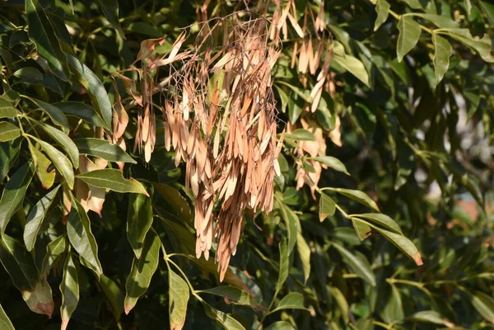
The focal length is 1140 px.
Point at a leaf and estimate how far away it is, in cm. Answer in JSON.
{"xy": [142, 271], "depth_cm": 113.0}
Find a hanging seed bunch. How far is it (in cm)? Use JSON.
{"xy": [225, 129], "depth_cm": 108.3}
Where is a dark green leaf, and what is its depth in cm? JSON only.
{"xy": [112, 181], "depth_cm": 104.9}
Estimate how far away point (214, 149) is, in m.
1.02
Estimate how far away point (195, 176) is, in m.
1.03
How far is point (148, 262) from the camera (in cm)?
113.6
